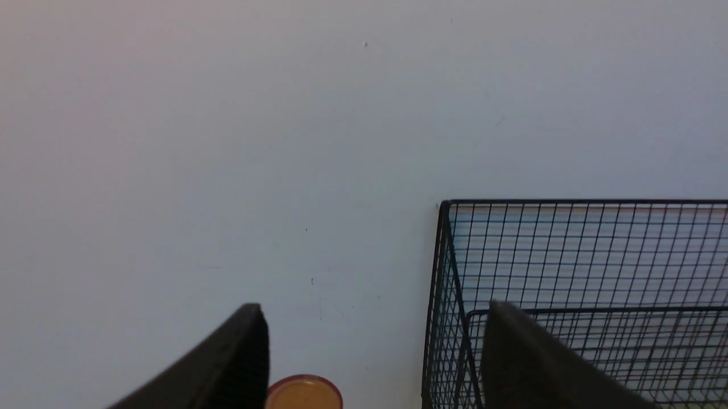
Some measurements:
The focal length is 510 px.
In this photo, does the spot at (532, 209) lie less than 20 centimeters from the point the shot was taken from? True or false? False
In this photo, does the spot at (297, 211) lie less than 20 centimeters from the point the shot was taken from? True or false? False
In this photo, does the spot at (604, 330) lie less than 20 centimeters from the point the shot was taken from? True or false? False
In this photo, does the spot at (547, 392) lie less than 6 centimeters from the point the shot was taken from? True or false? False
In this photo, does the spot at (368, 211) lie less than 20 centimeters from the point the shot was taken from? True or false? False
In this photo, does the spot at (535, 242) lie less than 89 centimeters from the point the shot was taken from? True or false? True
